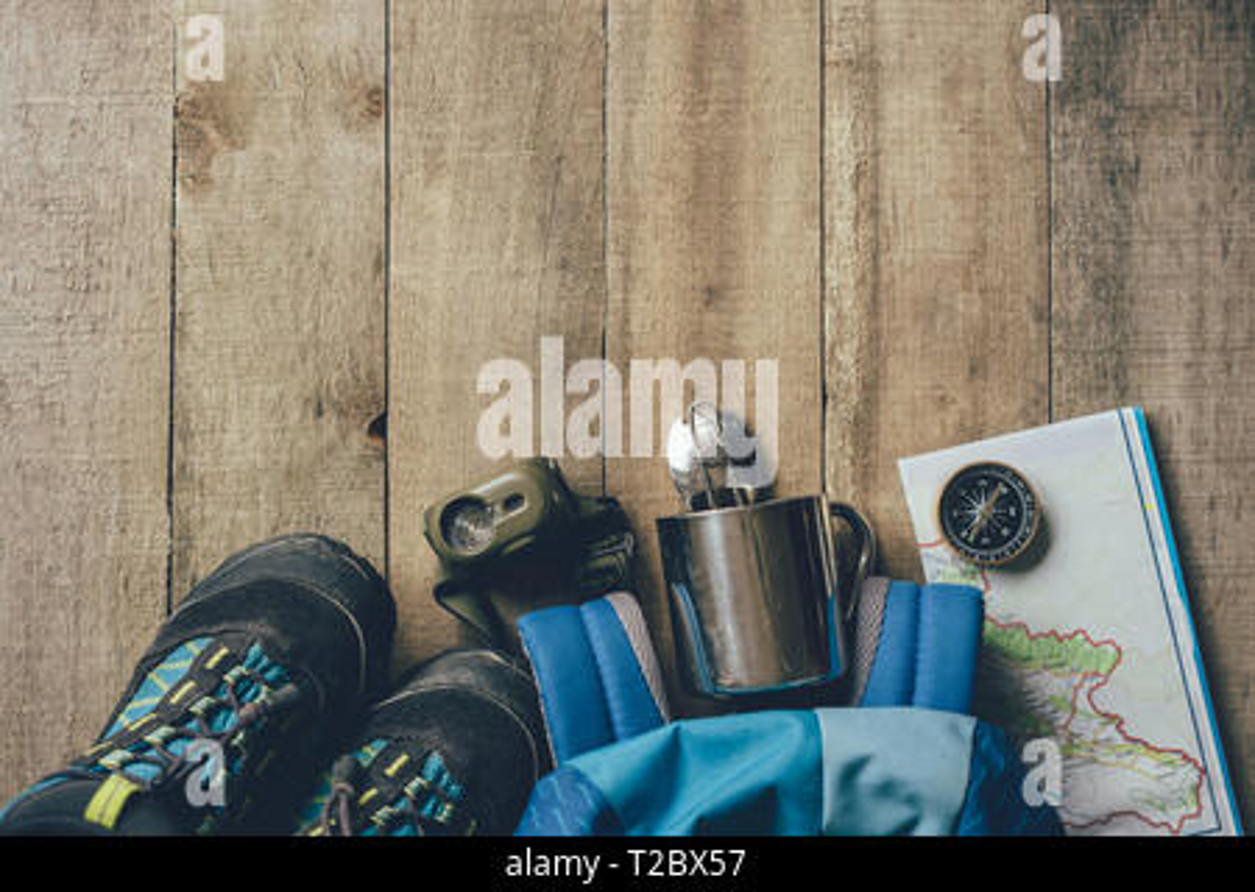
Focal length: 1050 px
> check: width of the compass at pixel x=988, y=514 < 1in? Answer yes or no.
No.
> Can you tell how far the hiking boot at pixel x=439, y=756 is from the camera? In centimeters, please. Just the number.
48.5
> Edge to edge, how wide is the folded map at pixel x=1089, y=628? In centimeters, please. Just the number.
10.8
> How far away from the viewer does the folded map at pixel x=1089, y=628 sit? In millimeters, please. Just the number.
531
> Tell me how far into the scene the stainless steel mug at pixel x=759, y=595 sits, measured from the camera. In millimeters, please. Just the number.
473
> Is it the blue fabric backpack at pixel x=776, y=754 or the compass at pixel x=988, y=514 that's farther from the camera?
compass
